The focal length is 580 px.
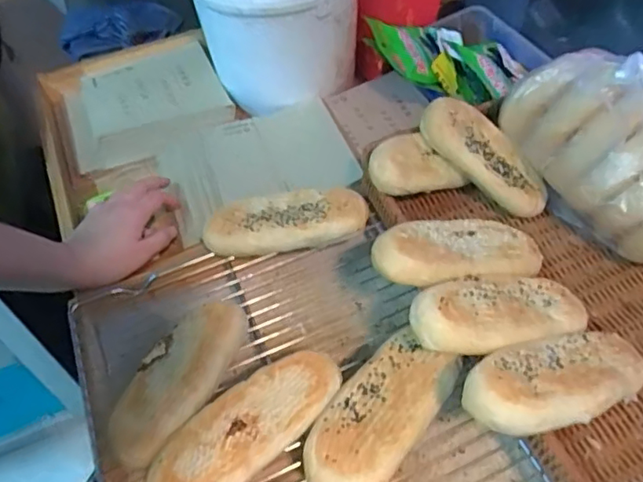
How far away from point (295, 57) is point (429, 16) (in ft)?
0.671

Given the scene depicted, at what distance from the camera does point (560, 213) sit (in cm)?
54.3

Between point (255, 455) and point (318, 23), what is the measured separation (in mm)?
490

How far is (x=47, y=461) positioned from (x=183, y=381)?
1118 mm

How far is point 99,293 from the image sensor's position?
1.851ft

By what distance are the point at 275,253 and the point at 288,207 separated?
4.6 centimetres

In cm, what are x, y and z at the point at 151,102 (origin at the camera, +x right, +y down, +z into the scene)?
(-23.0, -18.8, 79.6)

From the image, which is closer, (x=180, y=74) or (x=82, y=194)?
(x=82, y=194)

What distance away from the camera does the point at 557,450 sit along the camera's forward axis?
0.380 metres

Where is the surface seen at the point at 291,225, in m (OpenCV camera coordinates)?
(-0.028, -0.014, 0.549)

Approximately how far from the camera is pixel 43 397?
3.916ft

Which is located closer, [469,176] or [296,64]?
[469,176]

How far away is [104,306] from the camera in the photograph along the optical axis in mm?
570

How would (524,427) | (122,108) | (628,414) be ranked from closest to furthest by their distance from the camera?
1. (524,427)
2. (628,414)
3. (122,108)

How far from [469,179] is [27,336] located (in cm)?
84.3

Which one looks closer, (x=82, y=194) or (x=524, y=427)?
(x=524, y=427)

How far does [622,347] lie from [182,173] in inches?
19.98

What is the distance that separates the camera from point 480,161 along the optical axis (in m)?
0.527

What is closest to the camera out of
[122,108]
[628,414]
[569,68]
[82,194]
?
[628,414]

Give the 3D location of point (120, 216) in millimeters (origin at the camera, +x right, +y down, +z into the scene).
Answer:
(-202, -25, 592)

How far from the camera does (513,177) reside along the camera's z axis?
1.759 feet

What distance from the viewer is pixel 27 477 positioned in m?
1.339

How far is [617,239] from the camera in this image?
48.7 centimetres
